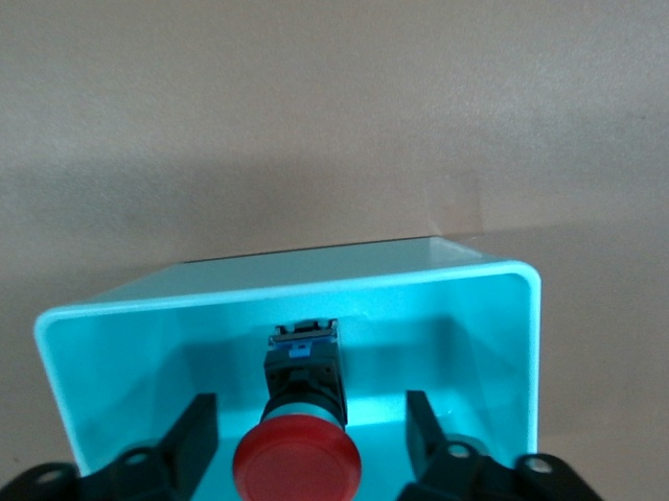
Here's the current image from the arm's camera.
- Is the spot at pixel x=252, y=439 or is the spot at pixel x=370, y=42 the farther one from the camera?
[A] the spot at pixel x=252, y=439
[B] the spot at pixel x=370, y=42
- B
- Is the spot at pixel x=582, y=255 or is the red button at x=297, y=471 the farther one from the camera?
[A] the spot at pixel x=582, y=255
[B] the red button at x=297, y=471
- A
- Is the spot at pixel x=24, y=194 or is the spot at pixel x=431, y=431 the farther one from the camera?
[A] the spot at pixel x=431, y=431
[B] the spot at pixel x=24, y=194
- B
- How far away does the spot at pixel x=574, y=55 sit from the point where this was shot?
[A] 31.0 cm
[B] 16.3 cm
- B
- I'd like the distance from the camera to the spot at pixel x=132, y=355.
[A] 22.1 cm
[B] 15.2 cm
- B
